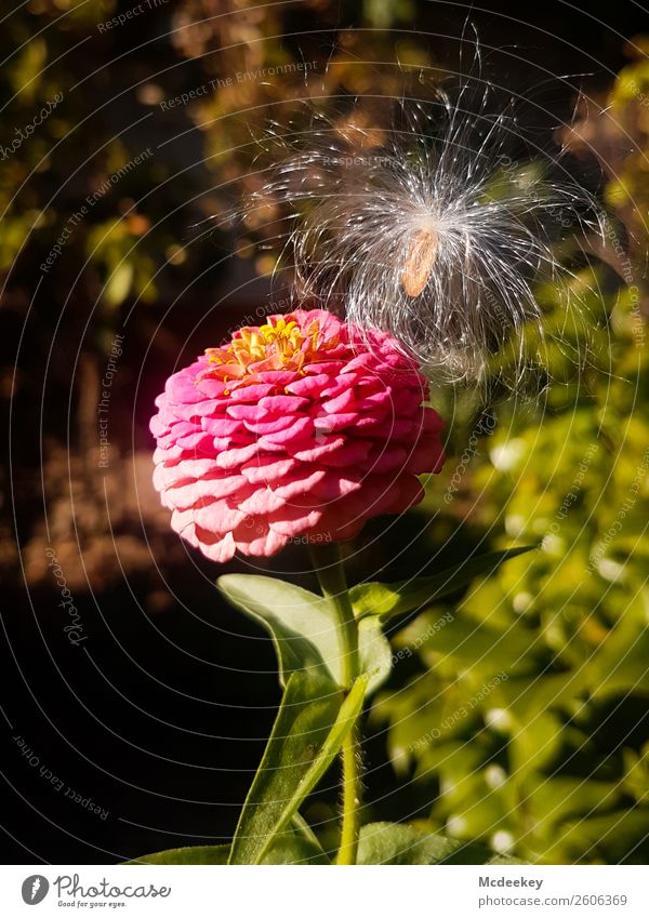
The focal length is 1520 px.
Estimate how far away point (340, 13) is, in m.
0.232
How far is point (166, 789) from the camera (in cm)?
23.9
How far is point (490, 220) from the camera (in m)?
0.222
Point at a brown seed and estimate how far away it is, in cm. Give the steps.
Pixel: (419, 262)
Edges: (410, 295), (428, 229)
Size in the image = √((428 − 410)² + (295 − 229)²) = 68 px
True size ≈ 1.0 cm
Depth = focal length × true size / size in the image = 1520 × 1.0 / 68 = 22.4 cm
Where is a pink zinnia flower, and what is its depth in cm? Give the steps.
Pixel: (293, 436)
Edges: (155, 479), (427, 393)
Size in the image = √((427 − 155)² + (479 − 393)²) = 285 px
True size ≈ 3.6 cm
Depth = focal length × true size / size in the image = 1520 × 3.6 / 285 = 19.2 cm
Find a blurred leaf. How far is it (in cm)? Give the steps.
Pixel: (425, 586)
Edges: (354, 610), (533, 547)
Size in the image = √((533 − 354)² + (610 − 547)²) = 190 px
True size ≈ 2.6 cm
Depth = focal length × true size / size in the image = 1520 × 2.6 / 190 = 20.8 cm
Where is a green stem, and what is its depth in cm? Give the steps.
Pixel: (349, 675)
Edges: (334, 543), (354, 863)
Size in the image = √((354 − 334)² + (863 − 543)²) = 321 px
True size ≈ 4.3 cm
Depth = focal length × true size / size in the image = 1520 × 4.3 / 321 = 20.4 cm
